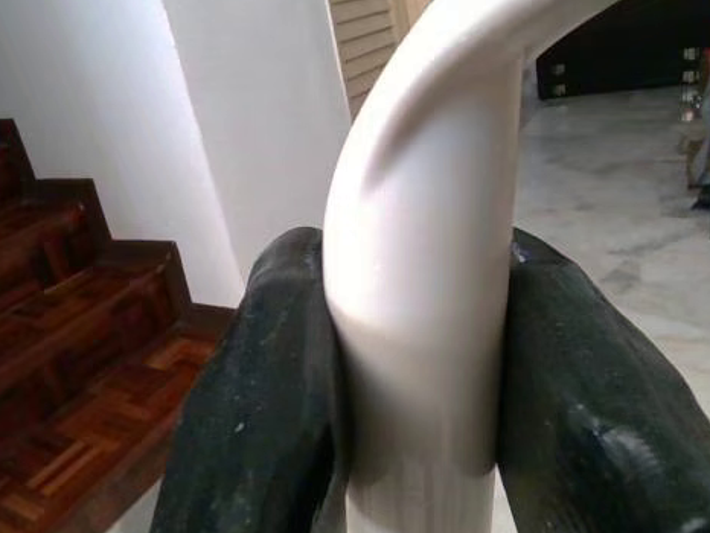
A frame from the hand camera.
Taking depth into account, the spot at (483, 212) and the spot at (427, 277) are 0.01 metres apart.
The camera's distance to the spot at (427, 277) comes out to 0.06 metres.
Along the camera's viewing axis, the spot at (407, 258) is 0.06 metres out.
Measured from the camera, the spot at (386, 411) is 0.07 metres away.
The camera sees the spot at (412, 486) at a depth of 0.08 metres.
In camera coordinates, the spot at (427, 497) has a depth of 0.08 metres.
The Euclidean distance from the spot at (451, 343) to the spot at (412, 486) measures 0.02 metres.
